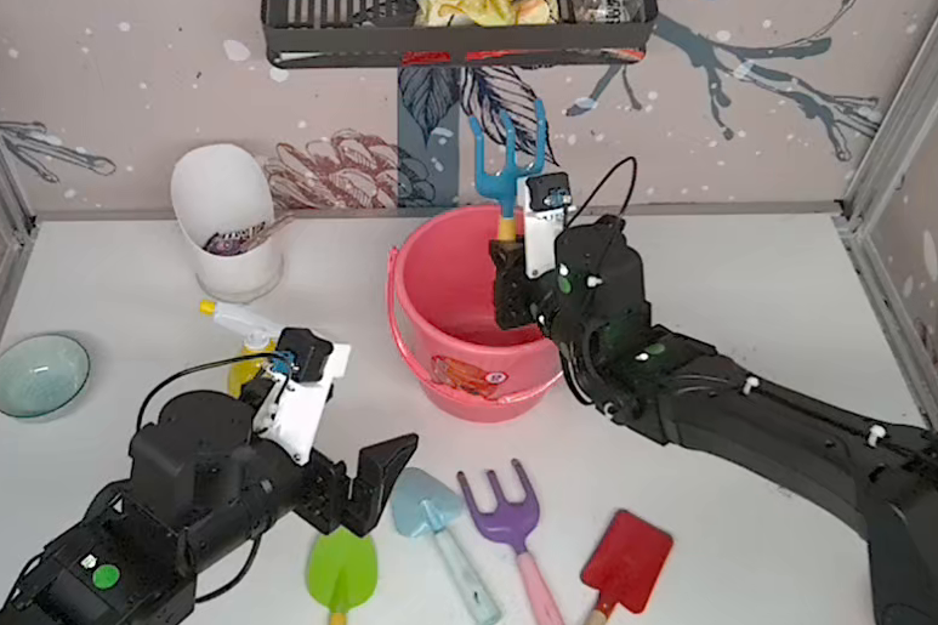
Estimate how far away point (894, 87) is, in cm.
113.6
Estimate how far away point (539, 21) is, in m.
0.893
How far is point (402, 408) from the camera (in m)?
1.019
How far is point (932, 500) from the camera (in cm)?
48.0
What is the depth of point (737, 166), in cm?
123.5
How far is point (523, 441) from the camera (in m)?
1.028
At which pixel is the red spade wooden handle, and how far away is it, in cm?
(626, 555), 91.3 cm
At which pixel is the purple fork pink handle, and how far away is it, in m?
(515, 521), 0.933 m
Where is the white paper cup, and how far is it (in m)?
(219, 188), 1.081 m
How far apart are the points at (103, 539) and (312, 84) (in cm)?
72.8
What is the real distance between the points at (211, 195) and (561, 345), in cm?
51.7
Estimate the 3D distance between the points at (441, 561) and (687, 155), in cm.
68.0
